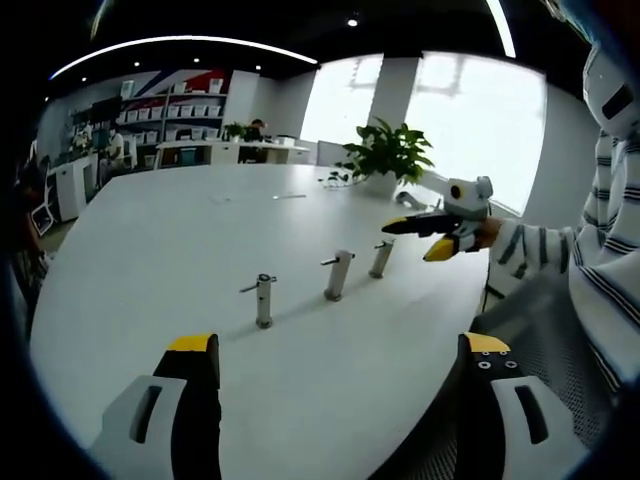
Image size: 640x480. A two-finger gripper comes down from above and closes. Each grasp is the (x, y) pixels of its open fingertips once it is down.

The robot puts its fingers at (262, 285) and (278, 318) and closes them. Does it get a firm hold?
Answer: Yes

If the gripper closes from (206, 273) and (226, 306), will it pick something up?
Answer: No

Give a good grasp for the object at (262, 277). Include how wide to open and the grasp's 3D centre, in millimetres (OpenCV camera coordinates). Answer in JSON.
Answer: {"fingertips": [[247, 285], [274, 323]], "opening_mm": 58, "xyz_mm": [-74, 57, 194]}

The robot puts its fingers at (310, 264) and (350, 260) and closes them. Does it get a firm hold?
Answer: No

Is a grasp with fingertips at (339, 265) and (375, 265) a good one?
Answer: No

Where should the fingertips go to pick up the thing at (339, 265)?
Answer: [[317, 268], [356, 283]]

